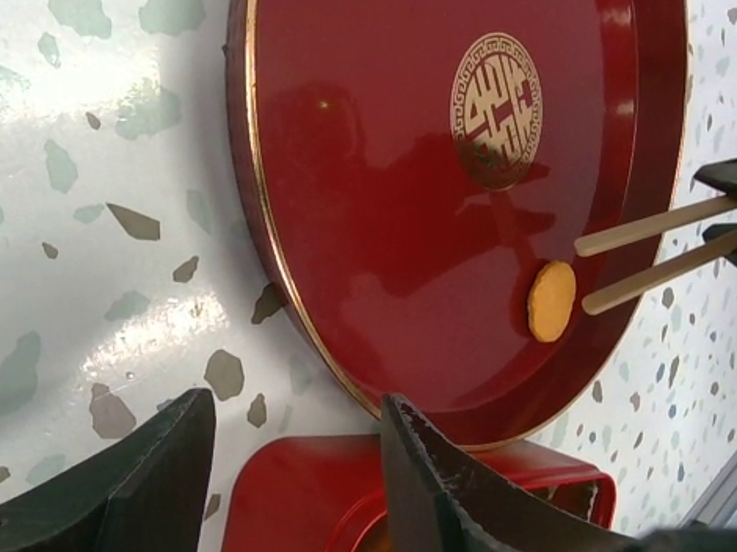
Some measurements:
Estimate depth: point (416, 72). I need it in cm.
The depth is 24.7 centimetres.
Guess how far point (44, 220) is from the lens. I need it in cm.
Its depth is about 16.2 centimetres.
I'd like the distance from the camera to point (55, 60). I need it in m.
It's 0.159 metres away.
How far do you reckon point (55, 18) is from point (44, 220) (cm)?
About 5.3 centimetres.
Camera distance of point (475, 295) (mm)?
Approximately 293 millimetres.
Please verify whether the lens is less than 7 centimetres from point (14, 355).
No.
